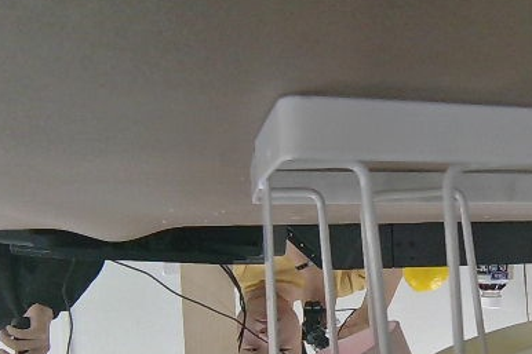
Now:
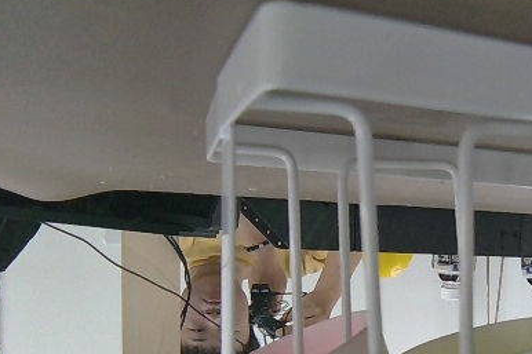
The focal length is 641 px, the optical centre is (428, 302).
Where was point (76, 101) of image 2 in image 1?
[145, 164]
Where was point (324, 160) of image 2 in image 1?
[349, 194]
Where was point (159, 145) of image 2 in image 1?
[211, 189]
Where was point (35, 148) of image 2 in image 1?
[108, 199]
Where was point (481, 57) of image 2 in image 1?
[448, 119]
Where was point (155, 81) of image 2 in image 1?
[206, 147]
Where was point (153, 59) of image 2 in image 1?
[205, 134]
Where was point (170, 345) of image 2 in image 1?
out of view
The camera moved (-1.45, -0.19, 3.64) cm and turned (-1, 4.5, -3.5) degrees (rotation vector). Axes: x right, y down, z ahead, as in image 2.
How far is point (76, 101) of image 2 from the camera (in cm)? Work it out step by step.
In image 1: (145, 164)
Lens distortion: small
Corrected for the turn = (145, 164) rotated by (1, -4.5, 3.5) degrees = (91, 127)
Shift in y = 127 - 101 = 26 px
Pixels from centre = 127 - 302 = -175 px
Depth = (focal length * move down - pixels from centre * move ahead) / shift = (641 * (-0.19) - (-175) * 3.64) / 26 = (-121.79 - (-637)) / 26 = 515.21 / 26 = 19.8 cm
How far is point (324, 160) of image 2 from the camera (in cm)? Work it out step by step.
In image 1: (349, 194)
Lens distortion: small
Corrected for the turn = (349, 194) rotated by (1, -4.5, 3.5) degrees = (304, 175)
Shift in x = 304 - 324 = -20 px
Pixels from centre = 304 - 428 = -124 px
Depth = (focal length * move right - pixels from centre * move ahead) / shift = (641 * (-1.45) - (-124) * 3.64) / (-20) = (-929.45 - (-451.36)) / (-20) = -478.09 / (-20) = 23.9 cm
